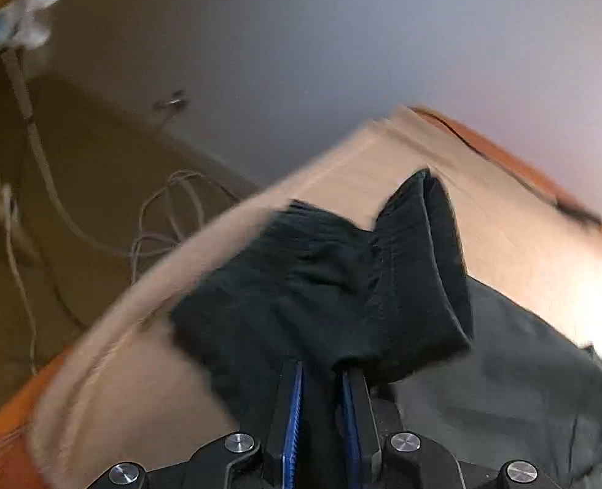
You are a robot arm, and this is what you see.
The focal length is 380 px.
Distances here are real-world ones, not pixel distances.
- Let me check the distance from the point at (x=239, y=306) to the point at (x=448, y=72). A rough figure will do. Use a full sentence.
- The distance separating the point at (x=239, y=306) and the point at (x=448, y=72) is roughly 20in.
- Compared to the point at (x=289, y=456), how much farther from the lens is the point at (x=239, y=306)? A rough figure will do. Use a full sentence.
- Relative to the point at (x=289, y=456), the point at (x=239, y=306) is further back by 3in.
- What's the camera's distance to the point at (x=424, y=134)? A rough figure will do. Use a full sentence.
- Along the camera's viewing axis, the point at (x=424, y=134) is 15in out.
- Give the 3D distance separating the point at (x=214, y=368) and the point at (x=424, y=134). A rough figure will do. Use a full sentence.
- The real-world distance between the point at (x=214, y=368) and the point at (x=424, y=134) is approximately 14in.
